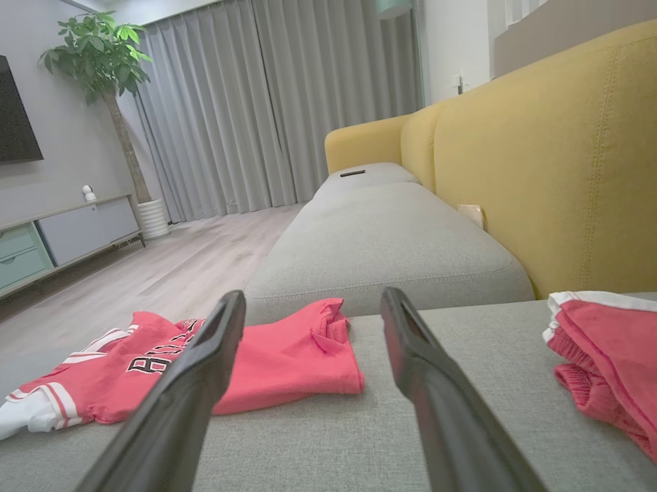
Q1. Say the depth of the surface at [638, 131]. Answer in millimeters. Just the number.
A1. 457

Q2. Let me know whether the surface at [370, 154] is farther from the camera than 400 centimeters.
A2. No.

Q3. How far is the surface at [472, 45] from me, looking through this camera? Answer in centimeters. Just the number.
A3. 182.6

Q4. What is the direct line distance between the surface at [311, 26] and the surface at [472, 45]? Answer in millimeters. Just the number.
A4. 2121

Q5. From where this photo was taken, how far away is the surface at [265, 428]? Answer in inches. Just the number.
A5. 10.1

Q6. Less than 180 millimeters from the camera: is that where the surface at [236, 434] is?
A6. No.

